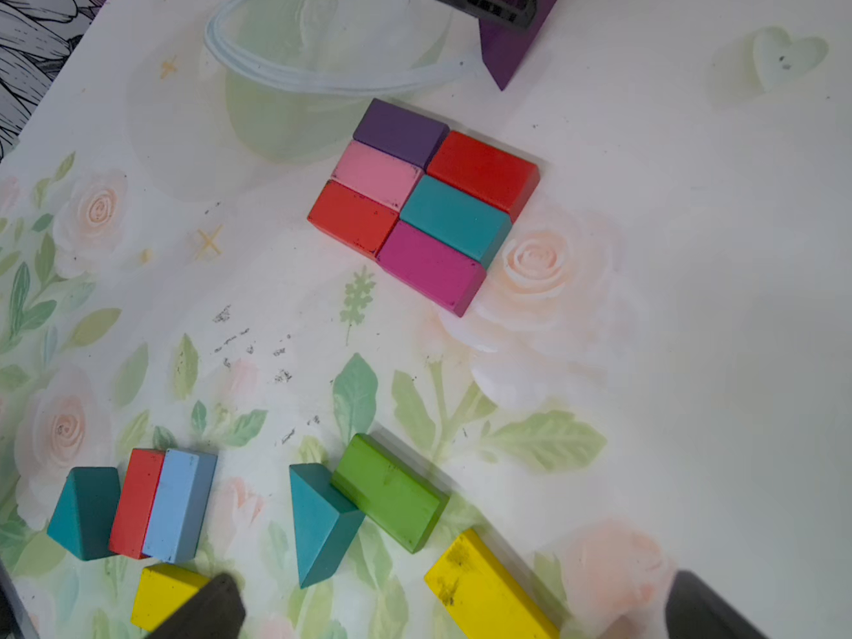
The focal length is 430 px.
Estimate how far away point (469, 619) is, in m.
0.20
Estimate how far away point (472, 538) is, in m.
0.21
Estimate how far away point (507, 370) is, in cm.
23.5
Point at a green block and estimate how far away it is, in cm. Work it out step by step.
Location: (392, 494)
Edge pixels: (342, 458), (433, 527)
Apparent size = sqrt((433 - 342)^2 + (527 - 458)^2) = 114 px
Real size ≈ 6.0 cm
Distance = focal length * real size / apparent size = 430 * 6.0 / 114 = 22.6 cm
